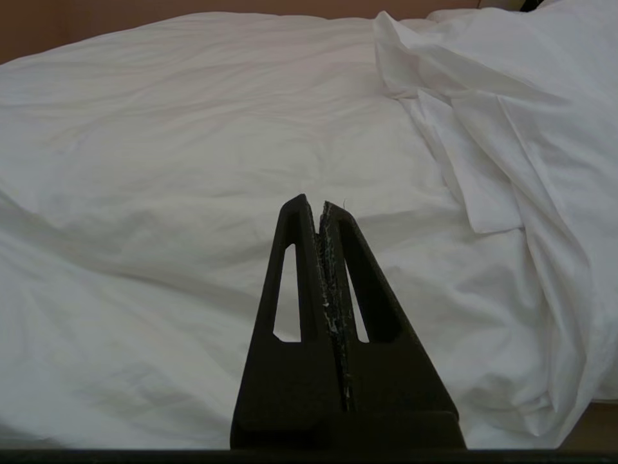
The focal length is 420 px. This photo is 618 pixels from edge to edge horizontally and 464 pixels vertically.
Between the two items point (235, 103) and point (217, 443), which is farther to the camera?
point (235, 103)

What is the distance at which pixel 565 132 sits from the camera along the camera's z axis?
41.0cm

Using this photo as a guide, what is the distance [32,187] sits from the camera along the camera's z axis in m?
0.44

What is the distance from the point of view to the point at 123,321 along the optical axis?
0.44 metres

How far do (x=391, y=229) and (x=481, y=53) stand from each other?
0.24m

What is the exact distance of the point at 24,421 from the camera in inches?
14.32

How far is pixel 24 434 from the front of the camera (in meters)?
0.36

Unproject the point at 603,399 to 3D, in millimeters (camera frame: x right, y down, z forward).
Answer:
(362, 207, 527)

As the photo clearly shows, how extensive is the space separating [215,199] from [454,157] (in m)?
0.26

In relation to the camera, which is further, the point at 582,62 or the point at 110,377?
the point at 582,62

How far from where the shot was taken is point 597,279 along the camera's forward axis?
376mm

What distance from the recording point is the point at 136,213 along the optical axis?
440 mm

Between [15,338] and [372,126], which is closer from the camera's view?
[15,338]

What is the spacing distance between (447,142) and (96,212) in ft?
1.29

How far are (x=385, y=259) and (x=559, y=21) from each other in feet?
1.24

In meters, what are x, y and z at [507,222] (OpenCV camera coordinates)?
(0.193, -0.009, 0.416)

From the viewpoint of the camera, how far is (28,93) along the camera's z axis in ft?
2.13

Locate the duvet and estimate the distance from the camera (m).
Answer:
(131, 212), 0.440 m
